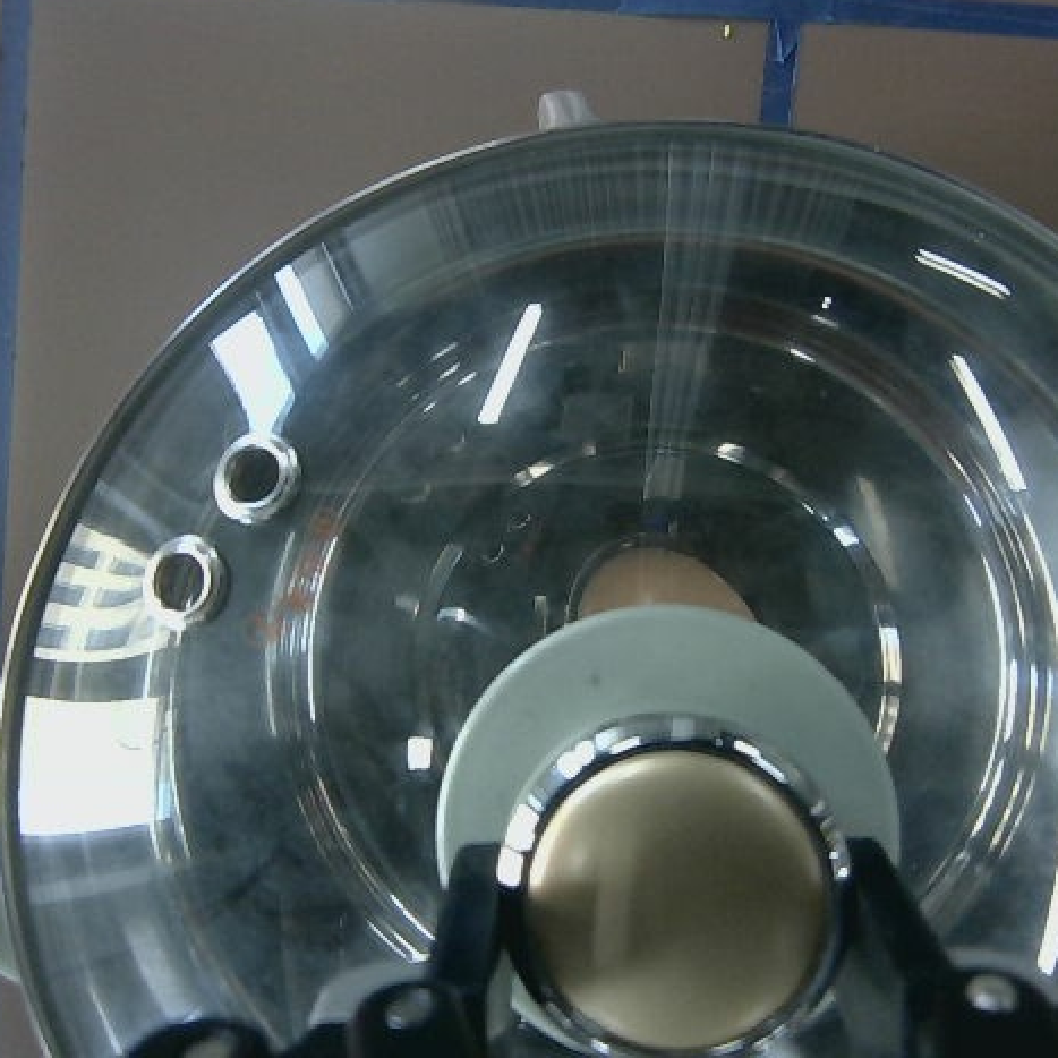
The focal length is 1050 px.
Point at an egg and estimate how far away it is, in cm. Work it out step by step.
Pixel: (651, 585)
Opposite edges: (588, 581), (728, 583)
Size in pixels = √((728 - 588)² + (583 - 581)²) = 140 px
Real size ≈ 3.7 cm
Distance = focal length · real size / size in pixels = 1050 · 3.7 / 140 = 27.8 cm
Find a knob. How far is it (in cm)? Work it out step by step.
Pixel: (671, 889)
Opposite edges: (517, 885), (834, 885)
Size in pixels = 834 - 517 = 317 px
Real size ≈ 4.2 cm
Distance = focal length · real size / size in pixels = 1050 · 4.2 / 317 = 13.9 cm
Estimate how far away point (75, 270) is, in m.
0.330
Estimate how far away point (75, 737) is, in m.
0.198
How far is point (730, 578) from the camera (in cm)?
27.9
